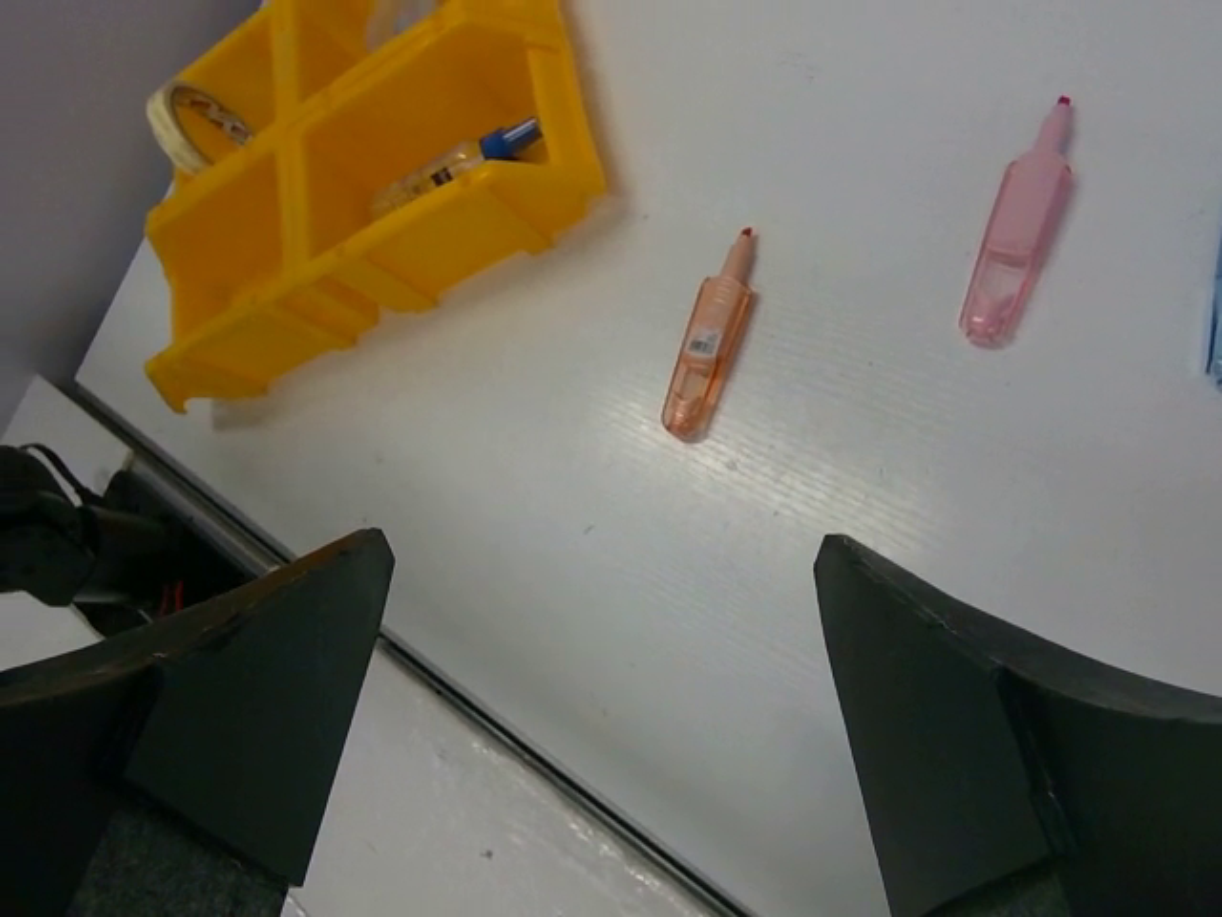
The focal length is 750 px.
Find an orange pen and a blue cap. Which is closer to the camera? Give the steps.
Orange pen: pixel (722, 300), depth ≈ 37.7 cm
Blue cap: pixel (503, 144), depth ≈ 45.4 cm
Depths: 37.7 < 45.4
Closer: orange pen
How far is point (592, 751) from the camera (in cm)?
36.5
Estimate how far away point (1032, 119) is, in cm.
33.9
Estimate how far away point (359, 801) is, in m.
0.417
